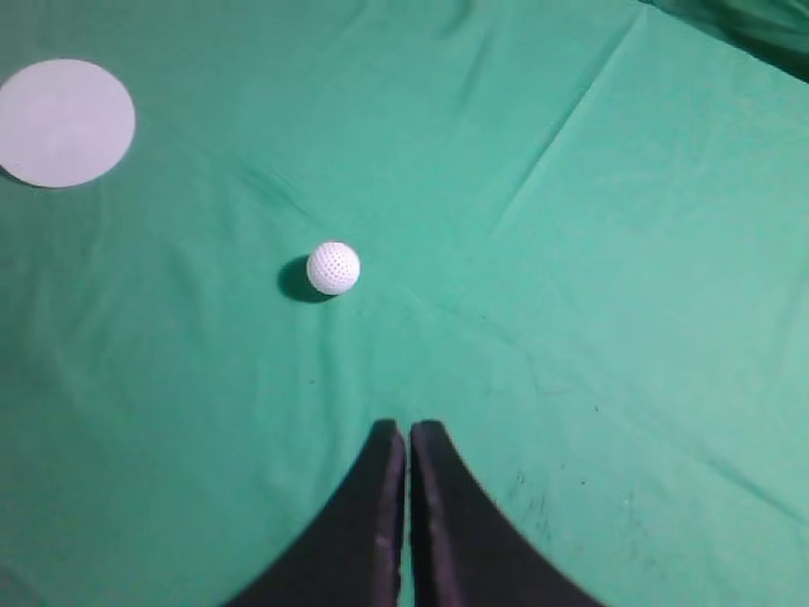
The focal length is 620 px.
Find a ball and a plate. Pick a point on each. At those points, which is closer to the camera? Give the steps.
Ball: at (334, 268), depth ≈ 45.8 cm
Plate: at (63, 122), depth ≈ 54.1 cm
Compare the depths: 45.8 < 54.1
Closer to the camera: ball
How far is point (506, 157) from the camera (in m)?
0.538
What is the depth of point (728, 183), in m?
0.528
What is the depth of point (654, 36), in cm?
58.6
